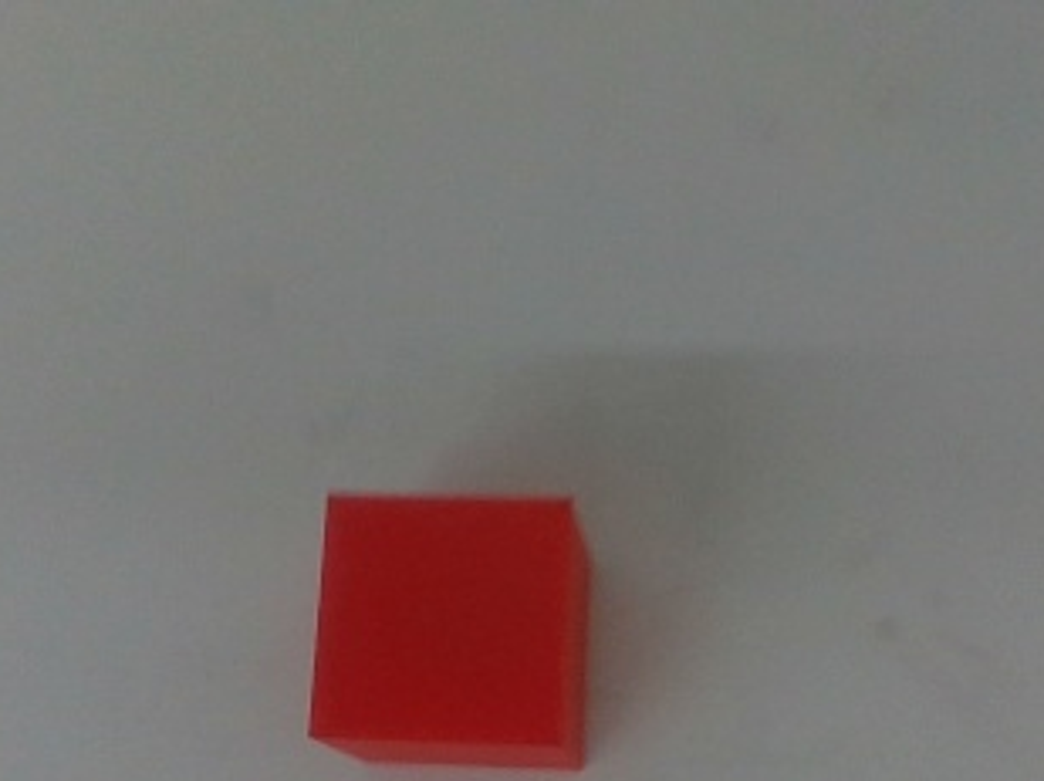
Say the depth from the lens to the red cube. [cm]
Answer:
28.9 centimeters.
